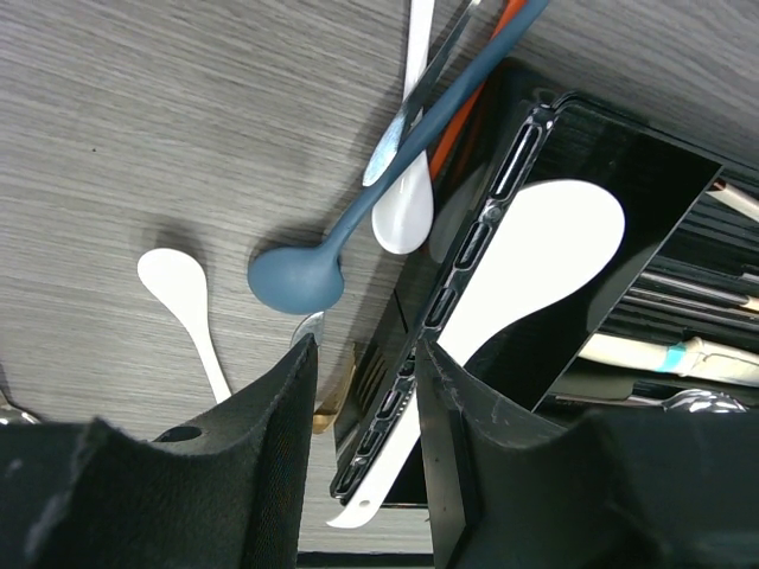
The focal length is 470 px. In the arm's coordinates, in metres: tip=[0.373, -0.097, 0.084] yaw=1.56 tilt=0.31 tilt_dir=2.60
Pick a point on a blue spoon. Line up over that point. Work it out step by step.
Blue spoon: at (293, 279)
Going straight down, the gripper lands at: (345, 238)
Error right in the image ~ -0.024 m
Error up in the image ~ -0.010 m
Image right, in the arm's axes = (cos(yaw), sin(yaw)) = (cos(1.56), sin(1.56)) = (0.011, 1.000)
Image up, in the arm's axes = (-sin(yaw), cos(yaw)) = (-1.000, 0.011)
Move = error right * image right + error up * image up = -0.024 * (0.011, 1.000) + (-0.010) * (-1.000, 0.011) = (0.010, -0.024) m
Goal = tip + move = (0.373, -0.097) + (0.010, -0.024) = (0.383, -0.121) m
Distance to move = sqrt(0.010**2 + (-0.024)**2) = 0.026 m
Lined up before moving (within 0.02 m)? 0.026 >= 0.02, so no
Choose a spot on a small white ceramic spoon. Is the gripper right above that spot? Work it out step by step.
Small white ceramic spoon: at (172, 275)
Going straight down, the gripper lands at: (345, 238)
Error right in the image ~ -0.073 m
Error up in the image ~ -0.006 m
Image right, in the arm's axes = (cos(yaw), sin(yaw)) = (cos(1.56), sin(1.56)) = (0.011, 1.000)
Image up, in the arm's axes = (-sin(yaw), cos(yaw)) = (-1.000, 0.011)
Move = error right * image right + error up * image up = -0.073 * (0.011, 1.000) + (-0.006) * (-1.000, 0.011) = (0.005, -0.073) m
Goal = tip + move = (0.373, -0.097) + (0.005, -0.073) = (0.378, -0.170) m
Distance to move = sqrt(0.005**2 + (-0.073)**2) = 0.073 m
Lined up (within 0.02 m)? 0.073 >= 0.02, so no
